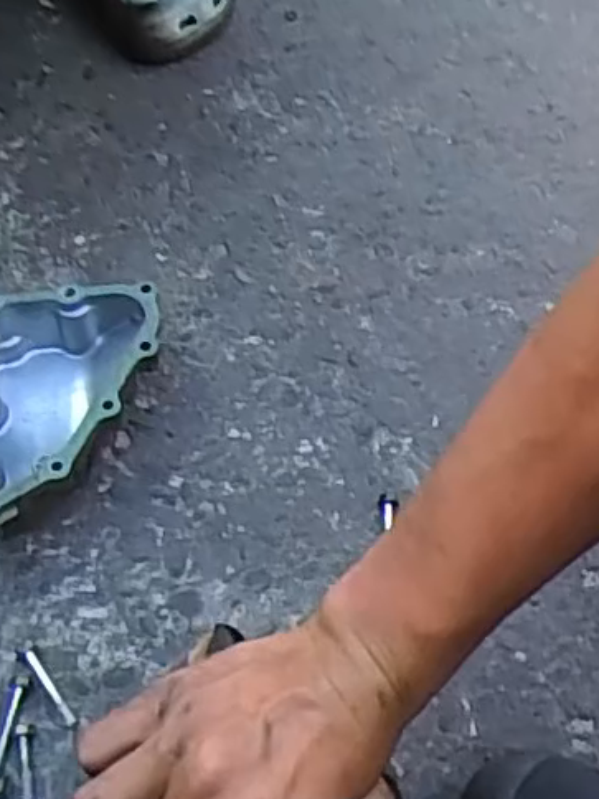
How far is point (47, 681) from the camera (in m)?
0.492
